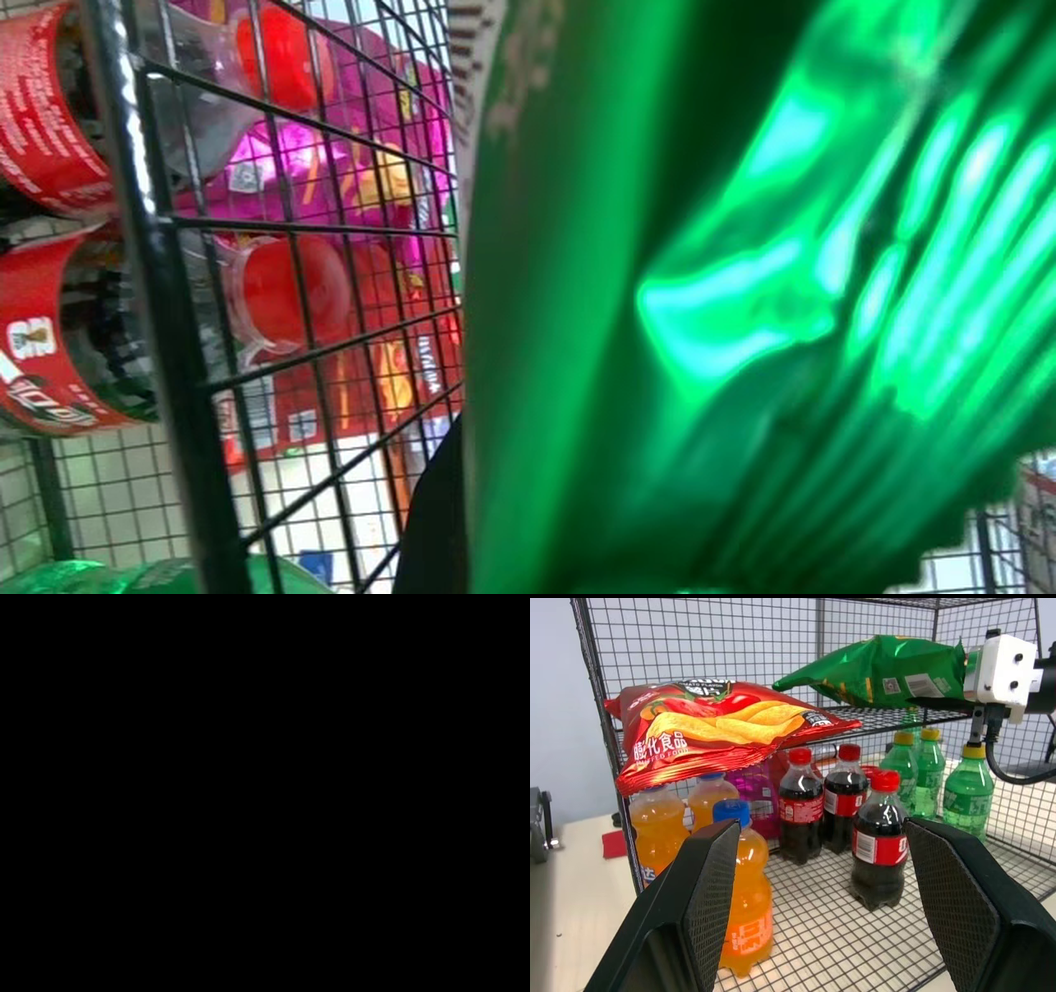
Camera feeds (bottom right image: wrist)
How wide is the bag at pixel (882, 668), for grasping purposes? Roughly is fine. Around 7 cm across.
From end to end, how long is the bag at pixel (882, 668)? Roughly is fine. close to 16 cm
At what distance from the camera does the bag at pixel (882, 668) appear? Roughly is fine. Somewhere near 31 cm.
